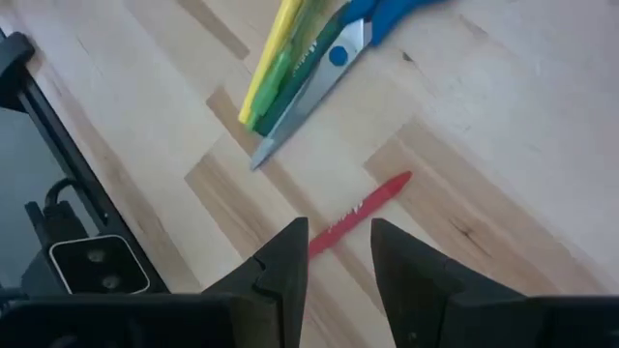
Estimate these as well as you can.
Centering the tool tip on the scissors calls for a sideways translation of 0.015m right.
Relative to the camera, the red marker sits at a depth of 0.166m.
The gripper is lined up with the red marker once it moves 0.002m left and 0.034m down.
